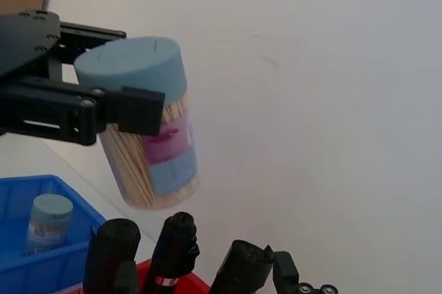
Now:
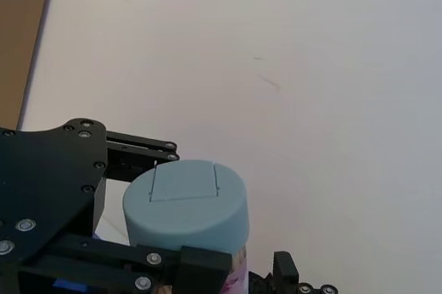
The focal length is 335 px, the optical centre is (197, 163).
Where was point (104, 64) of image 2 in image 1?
hidden
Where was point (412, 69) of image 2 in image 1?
[408, 40]
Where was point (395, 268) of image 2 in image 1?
[392, 237]
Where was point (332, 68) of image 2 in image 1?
[328, 42]
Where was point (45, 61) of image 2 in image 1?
hidden
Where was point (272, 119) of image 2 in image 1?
[271, 95]
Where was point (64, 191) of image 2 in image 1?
moved
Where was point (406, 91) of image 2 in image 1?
[402, 61]
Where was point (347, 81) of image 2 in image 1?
[343, 54]
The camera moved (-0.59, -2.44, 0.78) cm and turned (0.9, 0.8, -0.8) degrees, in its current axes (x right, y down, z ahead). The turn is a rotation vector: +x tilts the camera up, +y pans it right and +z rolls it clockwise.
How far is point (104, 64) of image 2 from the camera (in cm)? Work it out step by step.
In image 1: hidden, so can't triangulate
Estimated depth ≈ 63.5 cm
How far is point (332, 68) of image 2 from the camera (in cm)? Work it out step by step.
In image 1: (328, 42)
Lens distortion: small
With the camera's turn undone = (328, 42) rotated by (-0.9, -0.8, 0.8) degrees = (324, 50)
Disparity in y = 50 - 68 = -18 px
Pixels from centre = 50 - 163 = -113 px
Depth = (focal length · move down - pixels from centre · move ahead) / disparity = (335 · (-2.44) - (-113) · 0.78) / (-18) = (-817.4 - (-88.14)) / (-18) = -729.26 / (-18) = 40.5 cm
